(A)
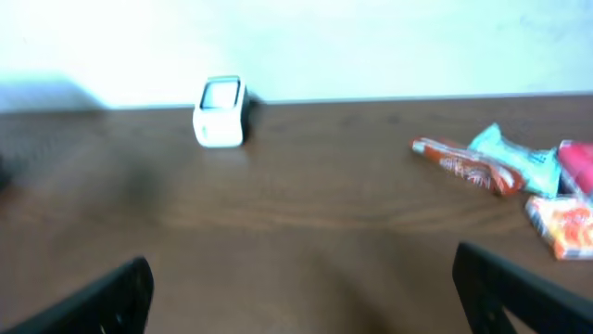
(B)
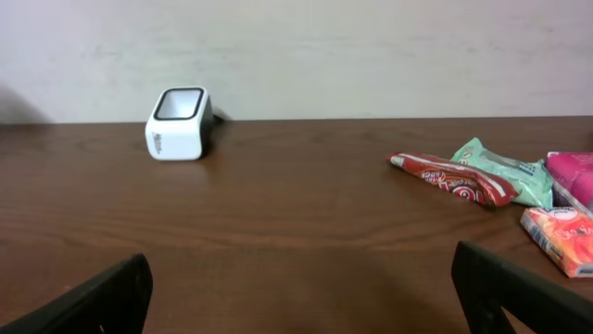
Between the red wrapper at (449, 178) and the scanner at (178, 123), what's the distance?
About 39.0 centimetres
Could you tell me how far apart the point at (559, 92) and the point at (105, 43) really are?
About 84.9 centimetres
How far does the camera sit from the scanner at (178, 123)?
About 45.4 centimetres
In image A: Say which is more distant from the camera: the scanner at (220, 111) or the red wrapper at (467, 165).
The scanner
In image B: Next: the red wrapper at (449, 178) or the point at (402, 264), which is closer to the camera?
The point at (402, 264)
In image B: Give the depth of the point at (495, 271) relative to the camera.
About 7.6 centimetres
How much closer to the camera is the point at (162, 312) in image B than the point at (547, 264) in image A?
6.4 centimetres
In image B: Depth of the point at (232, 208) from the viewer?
About 38.0 centimetres
